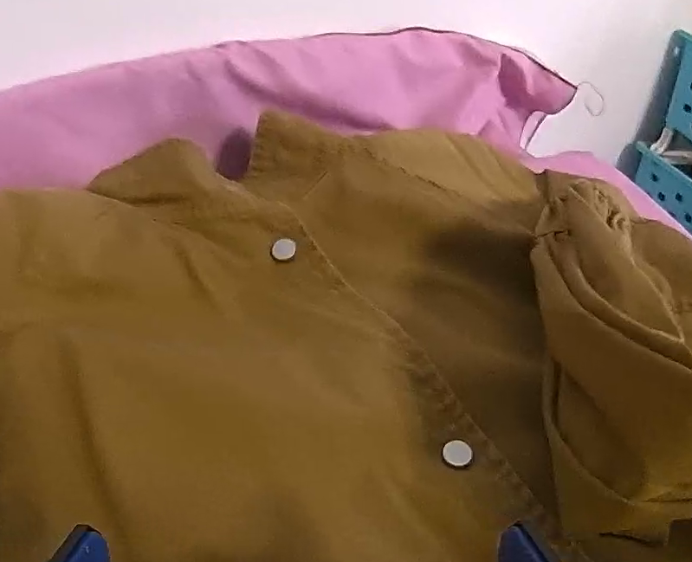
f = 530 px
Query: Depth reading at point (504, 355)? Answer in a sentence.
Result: Point (504, 355) appears at a camera distance of 225 millimeters.
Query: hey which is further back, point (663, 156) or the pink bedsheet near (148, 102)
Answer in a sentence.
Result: Checking point (663, 156) against the pink bedsheet near (148, 102), the farther from the camera turns out to be point (663, 156).
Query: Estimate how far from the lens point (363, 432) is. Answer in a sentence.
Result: The camera is separated from point (363, 432) by 182 millimeters.
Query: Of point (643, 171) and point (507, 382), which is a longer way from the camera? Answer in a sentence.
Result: Between point (507, 382) and point (643, 171), the one that lies farther from the camera is point (643, 171).
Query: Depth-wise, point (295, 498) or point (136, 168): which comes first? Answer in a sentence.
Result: Looking at point (295, 498) and point (136, 168), what sits nearer the lens is point (295, 498).
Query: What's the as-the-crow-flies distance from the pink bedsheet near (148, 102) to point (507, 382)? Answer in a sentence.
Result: A straight line from the pink bedsheet near (148, 102) to point (507, 382) would be 264 millimeters long.
